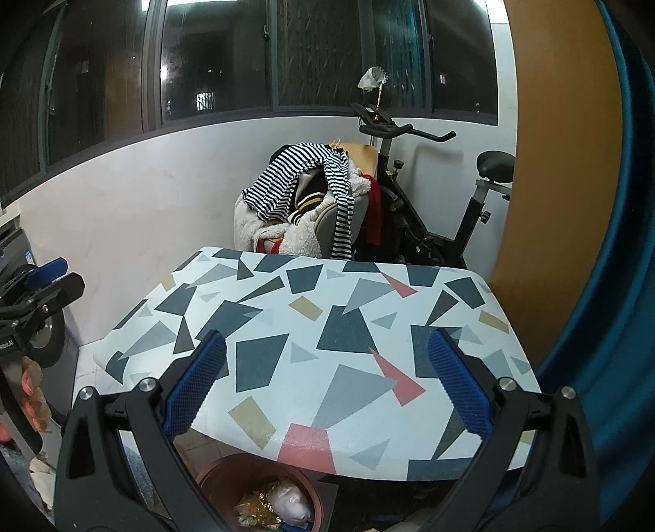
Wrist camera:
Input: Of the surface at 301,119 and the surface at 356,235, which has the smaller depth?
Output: The surface at 356,235
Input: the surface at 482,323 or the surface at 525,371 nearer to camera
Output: The surface at 525,371
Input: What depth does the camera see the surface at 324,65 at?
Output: 141.6 cm
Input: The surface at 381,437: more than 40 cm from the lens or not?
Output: No
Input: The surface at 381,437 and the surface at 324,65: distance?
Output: 201.8 cm
